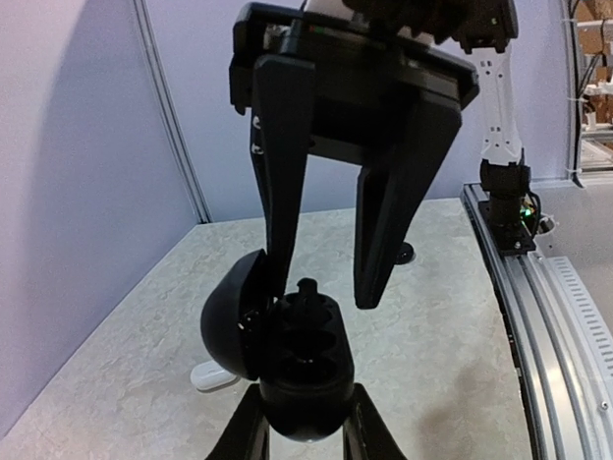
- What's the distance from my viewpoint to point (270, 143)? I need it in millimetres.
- About 100 millimetres.
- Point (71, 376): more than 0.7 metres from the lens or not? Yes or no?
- no
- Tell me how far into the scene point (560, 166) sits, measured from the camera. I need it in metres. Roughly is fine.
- Close to 0.65 metres.
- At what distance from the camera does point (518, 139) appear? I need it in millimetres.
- About 432 millimetres.
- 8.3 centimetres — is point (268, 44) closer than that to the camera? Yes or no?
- no
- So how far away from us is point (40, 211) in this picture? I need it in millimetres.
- I'd estimate 481 millimetres.
